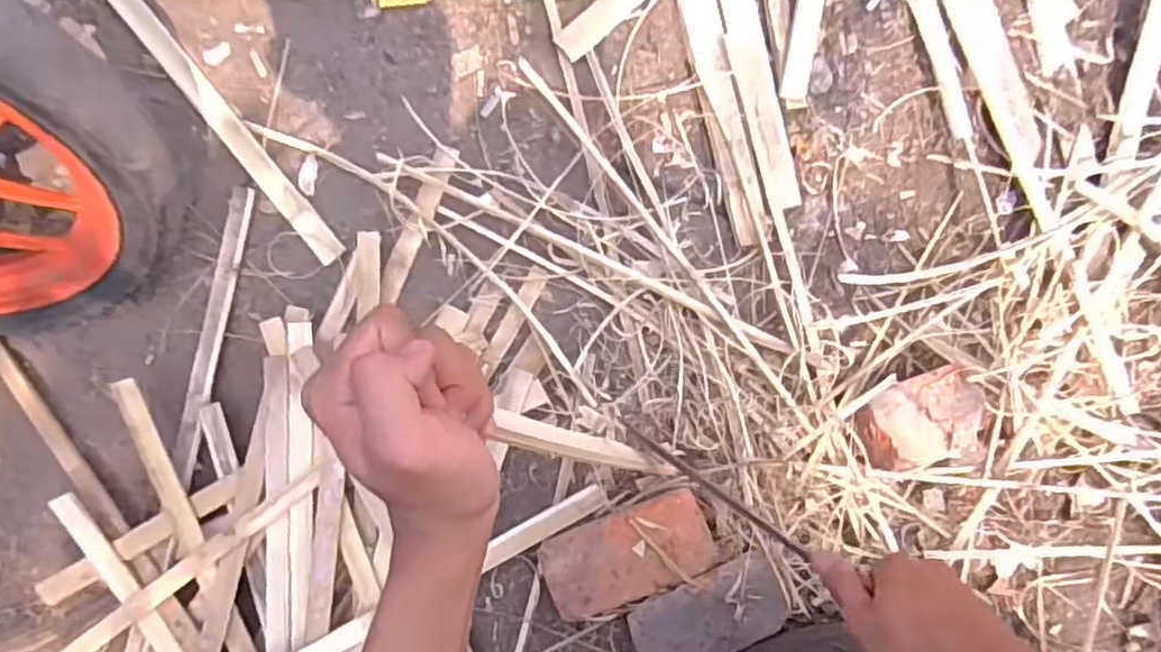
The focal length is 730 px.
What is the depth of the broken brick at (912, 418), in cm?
71.5
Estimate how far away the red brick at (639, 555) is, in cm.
75.2
